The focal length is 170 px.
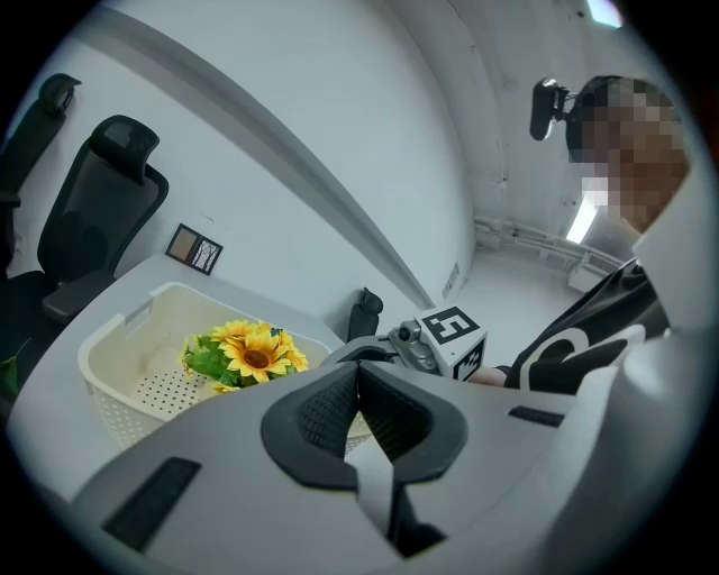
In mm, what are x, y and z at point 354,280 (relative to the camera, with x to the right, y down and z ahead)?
(-26, -19, 1209)

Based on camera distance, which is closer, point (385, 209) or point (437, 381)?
point (437, 381)

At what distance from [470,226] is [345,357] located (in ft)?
8.760

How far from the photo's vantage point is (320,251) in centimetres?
96.3

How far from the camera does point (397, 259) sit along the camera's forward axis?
132.1cm

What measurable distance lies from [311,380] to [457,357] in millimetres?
135

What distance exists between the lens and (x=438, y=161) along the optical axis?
46.53 inches

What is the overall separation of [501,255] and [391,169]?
2.771m

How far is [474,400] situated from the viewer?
5.4 centimetres

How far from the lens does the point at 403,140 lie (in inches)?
34.88

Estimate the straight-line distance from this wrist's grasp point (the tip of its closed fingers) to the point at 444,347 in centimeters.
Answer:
9.2

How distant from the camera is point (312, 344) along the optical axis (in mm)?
376

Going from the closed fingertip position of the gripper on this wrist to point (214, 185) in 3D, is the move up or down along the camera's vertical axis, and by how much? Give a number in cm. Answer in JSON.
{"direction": "up", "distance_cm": 45.7}

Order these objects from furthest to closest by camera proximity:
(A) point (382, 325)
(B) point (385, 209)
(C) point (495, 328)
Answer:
(C) point (495, 328), (A) point (382, 325), (B) point (385, 209)

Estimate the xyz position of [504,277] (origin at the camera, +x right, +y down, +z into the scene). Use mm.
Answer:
(2414, -79, 2279)

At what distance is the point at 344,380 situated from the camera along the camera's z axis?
3.47 inches

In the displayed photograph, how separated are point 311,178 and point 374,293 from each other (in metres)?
0.966

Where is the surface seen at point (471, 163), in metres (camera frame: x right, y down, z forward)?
(1.268, -1.340, 1.458)

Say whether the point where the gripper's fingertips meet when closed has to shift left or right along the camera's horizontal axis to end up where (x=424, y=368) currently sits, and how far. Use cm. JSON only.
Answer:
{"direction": "right", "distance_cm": 6.3}

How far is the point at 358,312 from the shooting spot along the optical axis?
113.8cm

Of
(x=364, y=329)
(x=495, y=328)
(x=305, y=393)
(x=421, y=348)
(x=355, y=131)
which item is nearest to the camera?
(x=305, y=393)

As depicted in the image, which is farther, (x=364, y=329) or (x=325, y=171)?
(x=364, y=329)

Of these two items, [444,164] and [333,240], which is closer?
[333,240]

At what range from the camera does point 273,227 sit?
0.755 metres

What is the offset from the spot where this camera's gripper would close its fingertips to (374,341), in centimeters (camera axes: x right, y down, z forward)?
(1.4, 2.4, 10.3)

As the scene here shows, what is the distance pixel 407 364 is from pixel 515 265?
3307 mm

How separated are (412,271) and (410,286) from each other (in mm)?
384
